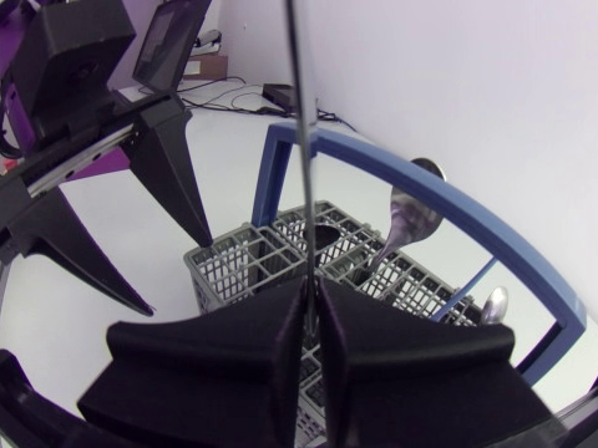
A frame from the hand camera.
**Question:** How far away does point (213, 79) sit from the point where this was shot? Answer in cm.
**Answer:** About 188.9 centimeters

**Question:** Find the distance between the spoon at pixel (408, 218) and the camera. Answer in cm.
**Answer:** About 16.8 centimeters

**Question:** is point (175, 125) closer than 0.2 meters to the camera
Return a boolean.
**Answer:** True

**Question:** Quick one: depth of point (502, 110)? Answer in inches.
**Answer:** About 17.7 inches

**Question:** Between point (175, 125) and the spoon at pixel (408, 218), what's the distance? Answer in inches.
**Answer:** About 6.0 inches

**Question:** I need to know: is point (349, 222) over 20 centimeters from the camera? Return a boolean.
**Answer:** True

